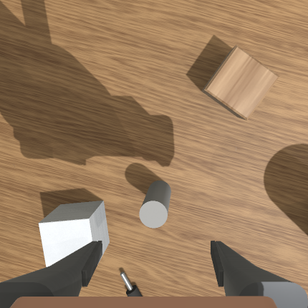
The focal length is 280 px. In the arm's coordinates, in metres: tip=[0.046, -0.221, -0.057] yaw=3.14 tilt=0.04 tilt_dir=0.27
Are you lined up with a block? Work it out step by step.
Block: at (73, 229)
Where the gripper would land: (162, 217)
Error right in the image ~ -0.069 m
Error up in the image ~ -0.016 m
Image right, in the arm's axes = (cos(yaw), sin(yaw)) = (cos(3.14), sin(3.14)) = (-1.000, 0.002)
Image up, in the arm's axes = (-sin(yaw), cos(yaw)) = (-0.002, -1.000)
Move = error right * image right + error up * image up = -0.069 * (-1.000, 0.002) + (-0.016) * (-0.002, -1.000) = (0.069, 0.016) m
Target = tip + move = (0.046, -0.221) + (0.069, 0.016) = (0.115, -0.205) m
Distance to move = sqrt(0.069**2 + 0.016**2) = 0.071 m
Lined up (within 0.02 m)? 0.071 >= 0.02, so no
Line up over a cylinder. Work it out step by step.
Cylinder: at (155, 205)
Where the gripper would land: (162, 217)
Error right in the image ~ -0.005 m
Error up in the image ~ 0.009 m
Image right, in the arm's axes = (cos(yaw), sin(yaw)) = (cos(3.14), sin(3.14)) = (-1.000, 0.002)
Image up, in the arm's axes = (-sin(yaw), cos(yaw)) = (-0.002, -1.000)
Move = error right * image right + error up * image up = -0.005 * (-1.000, 0.002) + 0.009 * (-0.002, -1.000) = (0.005, -0.009) m
Target = tip + move = (0.046, -0.221) + (0.005, -0.009) = (0.051, -0.230) m
Distance to move = sqrt(0.005**2 + (-0.009)**2) = 0.010 m
Already lined up (within 0.02 m)? 0.010 < 0.02, so yes
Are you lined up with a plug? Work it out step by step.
Plug: at (130, 288)
Where the gripper would land: (162, 217)
Error right in the image ~ -0.033 m
Error up in the image ~ -0.086 m
Image right, in the arm's axes = (cos(yaw), sin(yaw)) = (cos(3.14), sin(3.14)) = (-1.000, 0.002)
Image up, in the arm's axes = (-sin(yaw), cos(yaw)) = (-0.002, -1.000)
Move = error right * image right + error up * image up = -0.033 * (-1.000, 0.002) + (-0.086) * (-0.002, -1.000) = (0.033, 0.086) m
Target = tip + move = (0.046, -0.221) + (0.033, 0.086) = (0.079, -0.135) m
Distance to move = sqrt(0.033**2 + 0.086**2) = 0.092 m
Lined up (within 0.02 m)? 0.092 >= 0.02, so no
